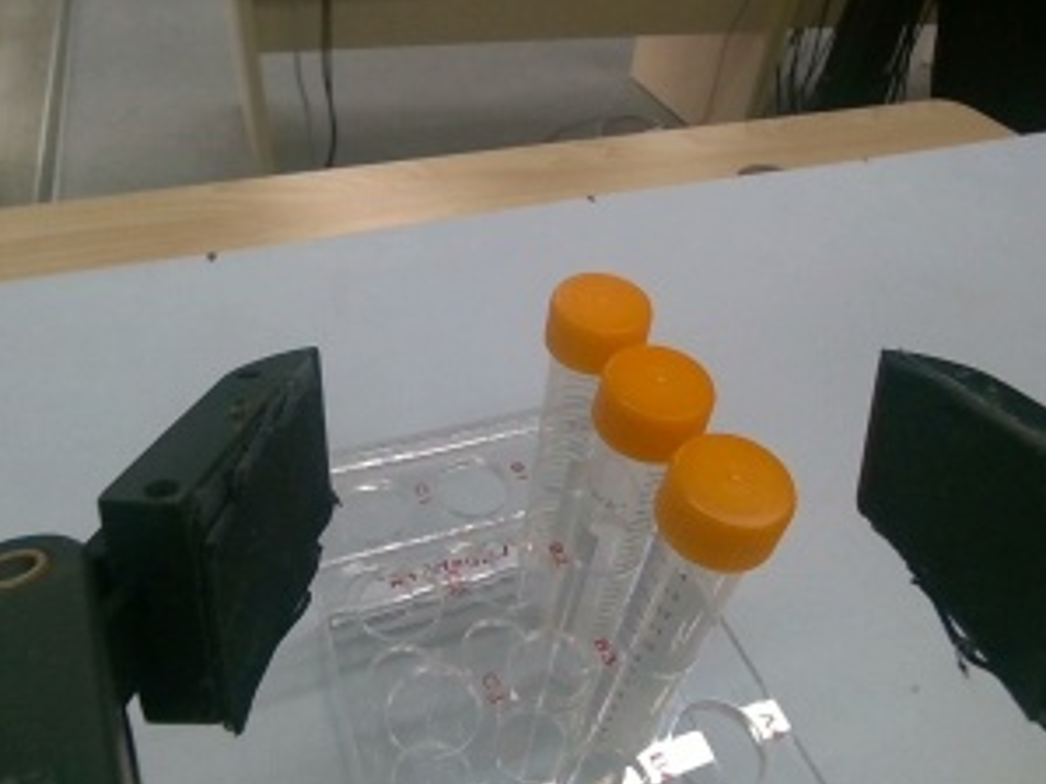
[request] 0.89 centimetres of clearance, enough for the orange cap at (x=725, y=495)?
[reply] no
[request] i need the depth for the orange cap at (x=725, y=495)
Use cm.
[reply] roughly 11.8 centimetres
